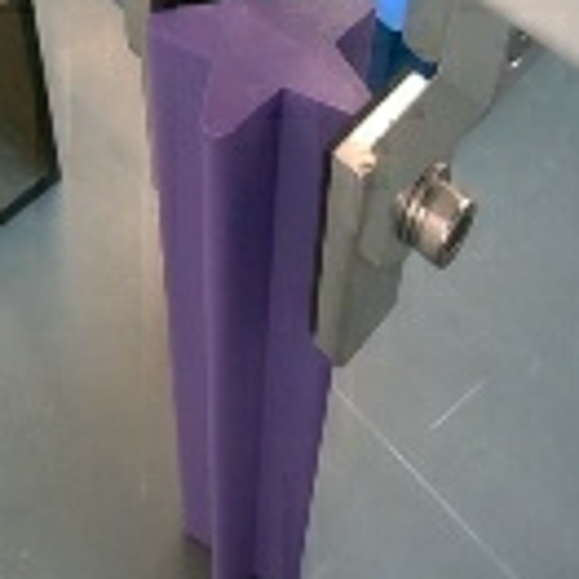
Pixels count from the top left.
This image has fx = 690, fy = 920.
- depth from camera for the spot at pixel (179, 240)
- Approximately 14.9cm.
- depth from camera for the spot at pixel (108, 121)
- Approximately 33.8cm.
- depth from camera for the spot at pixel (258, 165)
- Approximately 12.4cm.
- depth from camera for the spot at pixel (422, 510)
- Approximately 25.2cm.
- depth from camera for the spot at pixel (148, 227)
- Approximately 30.7cm.
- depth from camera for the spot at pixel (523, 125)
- Approximately 36.5cm.
